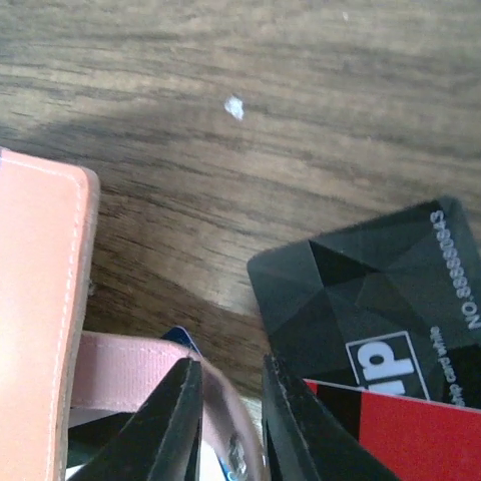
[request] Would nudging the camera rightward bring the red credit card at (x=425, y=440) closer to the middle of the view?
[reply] yes
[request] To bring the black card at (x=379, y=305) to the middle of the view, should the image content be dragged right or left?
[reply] left
